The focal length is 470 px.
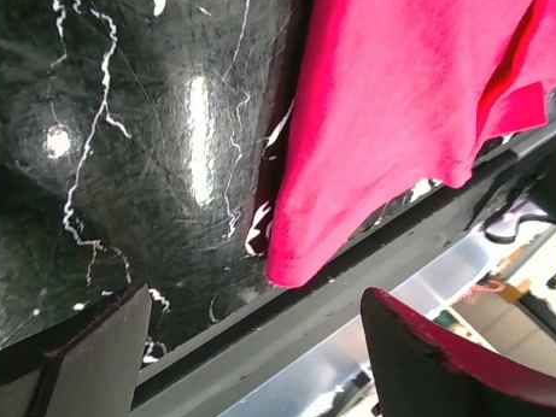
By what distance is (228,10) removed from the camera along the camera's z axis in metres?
0.113

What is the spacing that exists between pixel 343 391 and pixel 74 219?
31.74 inches

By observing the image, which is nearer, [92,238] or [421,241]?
[92,238]

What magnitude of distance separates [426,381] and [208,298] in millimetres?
143

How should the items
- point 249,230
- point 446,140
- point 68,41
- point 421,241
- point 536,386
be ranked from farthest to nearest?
1. point 421,241
2. point 446,140
3. point 249,230
4. point 68,41
5. point 536,386

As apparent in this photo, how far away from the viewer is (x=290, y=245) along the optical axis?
19.7cm

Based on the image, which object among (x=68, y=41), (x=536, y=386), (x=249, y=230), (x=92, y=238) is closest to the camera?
(x=536, y=386)

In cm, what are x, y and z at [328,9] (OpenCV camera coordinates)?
(1.3, -5.2, 12.4)

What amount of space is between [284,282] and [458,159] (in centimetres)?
10.8

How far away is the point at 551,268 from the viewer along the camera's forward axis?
1.445 metres

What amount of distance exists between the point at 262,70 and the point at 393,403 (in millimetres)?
94

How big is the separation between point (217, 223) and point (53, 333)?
88mm

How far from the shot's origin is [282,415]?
0.601 m

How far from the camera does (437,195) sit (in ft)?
1.183

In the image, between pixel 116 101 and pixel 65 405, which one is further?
pixel 116 101

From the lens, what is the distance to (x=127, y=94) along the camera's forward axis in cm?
11.0

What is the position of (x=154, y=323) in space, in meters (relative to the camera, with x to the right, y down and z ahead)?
(-0.053, 0.050, 0.200)

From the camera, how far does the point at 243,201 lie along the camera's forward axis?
0.178 metres

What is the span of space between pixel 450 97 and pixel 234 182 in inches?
3.75

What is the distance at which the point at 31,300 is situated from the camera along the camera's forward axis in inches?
5.39

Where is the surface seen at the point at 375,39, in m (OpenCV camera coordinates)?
(0.030, -0.052, 0.147)

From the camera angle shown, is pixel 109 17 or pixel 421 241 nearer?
pixel 109 17

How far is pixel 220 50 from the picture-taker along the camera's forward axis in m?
0.119
